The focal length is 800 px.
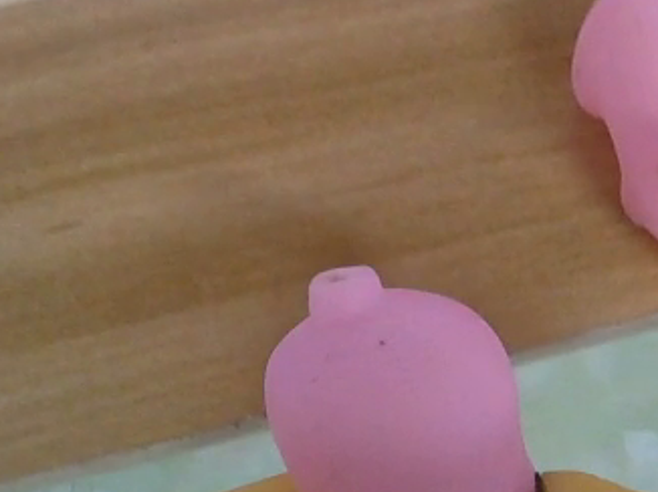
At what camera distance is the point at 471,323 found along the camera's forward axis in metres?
0.08

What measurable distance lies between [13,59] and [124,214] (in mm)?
35

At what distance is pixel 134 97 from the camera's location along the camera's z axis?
0.13 m

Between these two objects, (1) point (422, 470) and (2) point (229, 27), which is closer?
(1) point (422, 470)

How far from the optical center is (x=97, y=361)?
117mm

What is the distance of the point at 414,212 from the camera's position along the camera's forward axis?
0.12 metres

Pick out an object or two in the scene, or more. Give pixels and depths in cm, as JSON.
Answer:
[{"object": "pink pig", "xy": [394, 438], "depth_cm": 7.4}]

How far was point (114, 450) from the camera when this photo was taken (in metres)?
0.11

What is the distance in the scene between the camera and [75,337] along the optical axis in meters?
0.12

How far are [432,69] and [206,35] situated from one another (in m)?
0.04

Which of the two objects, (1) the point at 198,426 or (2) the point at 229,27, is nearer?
(1) the point at 198,426

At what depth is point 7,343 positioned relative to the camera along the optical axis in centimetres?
12.0

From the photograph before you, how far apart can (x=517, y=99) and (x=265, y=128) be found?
40 mm

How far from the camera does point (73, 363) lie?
4.61 inches

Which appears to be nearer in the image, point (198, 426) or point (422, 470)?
point (422, 470)

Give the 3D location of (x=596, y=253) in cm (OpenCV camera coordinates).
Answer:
(3.9, 0.1, 11.2)

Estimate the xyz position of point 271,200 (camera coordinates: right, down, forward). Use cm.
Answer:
(-0.8, -0.7, 12.2)

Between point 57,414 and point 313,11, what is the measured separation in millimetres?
73
